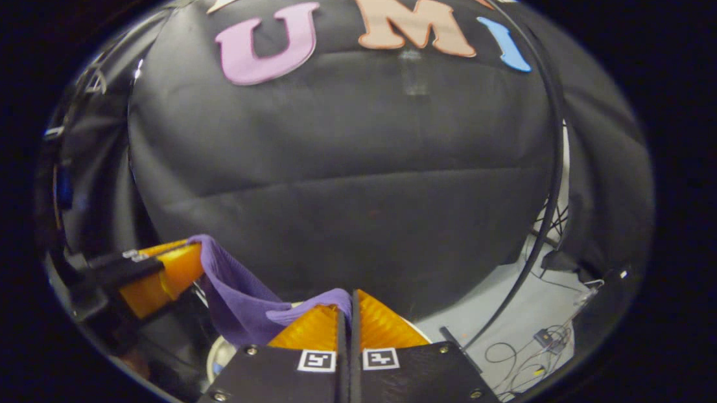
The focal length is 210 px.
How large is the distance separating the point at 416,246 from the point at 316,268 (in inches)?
11.02

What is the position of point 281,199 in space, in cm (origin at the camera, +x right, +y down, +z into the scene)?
(-17.9, -0.7, 46.1)

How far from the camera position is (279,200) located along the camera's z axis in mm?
462

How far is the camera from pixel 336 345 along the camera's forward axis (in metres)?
0.074

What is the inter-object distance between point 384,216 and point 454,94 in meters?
0.395

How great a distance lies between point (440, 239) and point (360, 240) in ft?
0.735

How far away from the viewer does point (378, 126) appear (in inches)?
16.90

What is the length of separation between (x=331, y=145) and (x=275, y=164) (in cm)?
13.7

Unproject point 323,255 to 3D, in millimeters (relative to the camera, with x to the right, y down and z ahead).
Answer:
(-91, 159, 514)

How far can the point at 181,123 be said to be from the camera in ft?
1.193

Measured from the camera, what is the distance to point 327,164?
1.468ft

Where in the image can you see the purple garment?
(235, 295)

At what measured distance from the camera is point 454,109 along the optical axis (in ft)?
1.388

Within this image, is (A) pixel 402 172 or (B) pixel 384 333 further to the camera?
(A) pixel 402 172

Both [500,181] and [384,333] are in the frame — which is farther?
[500,181]

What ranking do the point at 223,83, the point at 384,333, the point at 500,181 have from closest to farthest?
the point at 384,333 → the point at 223,83 → the point at 500,181

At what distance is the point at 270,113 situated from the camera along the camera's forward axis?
0.398 metres

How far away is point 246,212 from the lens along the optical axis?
46.2 centimetres
